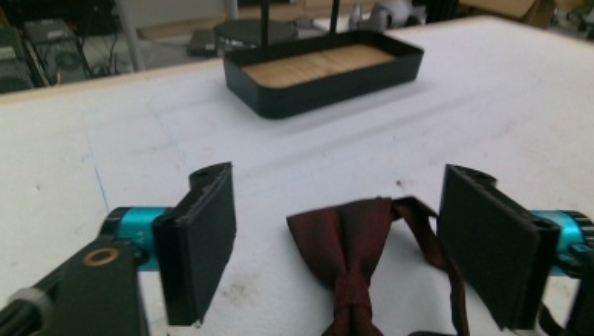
Depth to the spot at (533, 128), please. (Unit: mm)

293

Depth to the spot at (146, 121), please. (Unit: mm)

276

Depth to the spot at (458, 149), please. (Unit: mm)

261

Depth to the spot at (369, 143), please. (Unit: mm)

264

Depth to the spot at (296, 258), please. (Unit: mm)

176

Depth to the spot at (250, 135), please. (Unit: mm)

266

Tell me how far into the scene the spot at (8, 57) sits, measured from the camera. (Unit: mm)

1084

How long would a straight line from the spot at (458, 149) to the spot at (146, 121) be, in mm?

254

